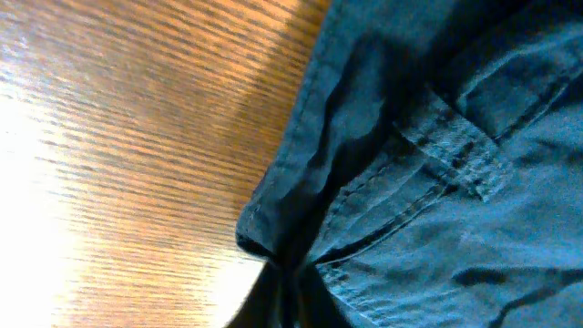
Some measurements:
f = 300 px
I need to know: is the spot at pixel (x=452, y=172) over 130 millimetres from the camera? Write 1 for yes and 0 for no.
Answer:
0
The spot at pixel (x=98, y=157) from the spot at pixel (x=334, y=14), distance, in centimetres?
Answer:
I get 6.5 centimetres.
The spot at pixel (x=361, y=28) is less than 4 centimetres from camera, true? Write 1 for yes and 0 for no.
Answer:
0
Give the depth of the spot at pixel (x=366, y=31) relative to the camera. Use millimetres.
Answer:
Maybe 69 millimetres.
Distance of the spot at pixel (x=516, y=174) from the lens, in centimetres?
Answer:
Estimated at 9.7 centimetres.
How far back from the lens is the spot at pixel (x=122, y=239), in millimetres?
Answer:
Depth: 83 millimetres.
